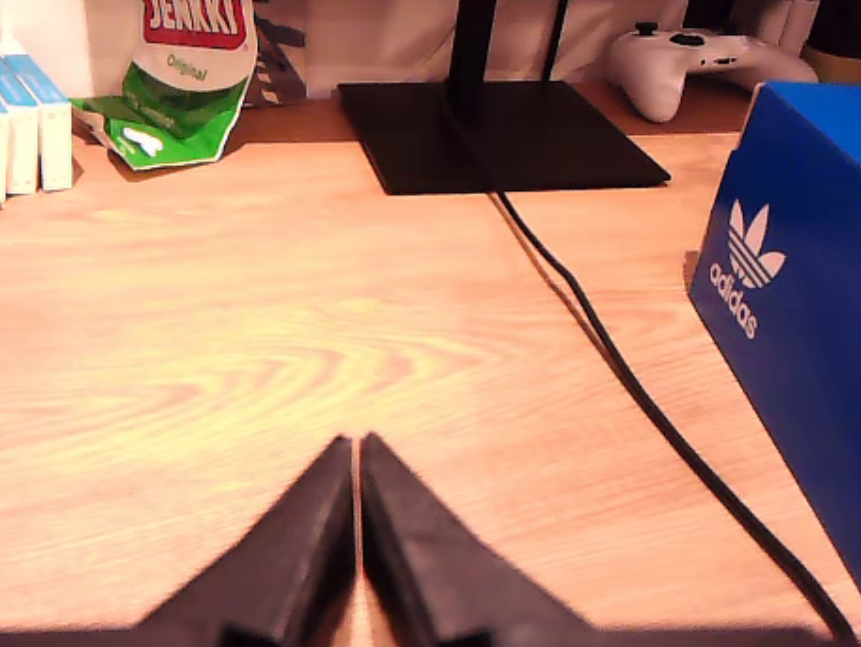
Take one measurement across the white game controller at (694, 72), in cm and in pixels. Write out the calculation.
Actual size ≈ 15.9 cm
Edges: (610, 72), (814, 72)
Apparent size = 814 - 610 = 204 px
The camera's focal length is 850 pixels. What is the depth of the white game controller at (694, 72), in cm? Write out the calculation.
Depth = focal length * actual size / apparent size = 850 * 15.9 / 204 = 66.2 cm
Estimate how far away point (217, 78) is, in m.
0.55
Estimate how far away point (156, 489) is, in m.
0.30
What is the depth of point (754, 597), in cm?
27.2
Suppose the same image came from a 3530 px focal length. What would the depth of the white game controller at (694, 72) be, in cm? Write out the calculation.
Depth = focal length * actual size / apparent size = 3530 * 15.9 / 204 = 275.1 cm
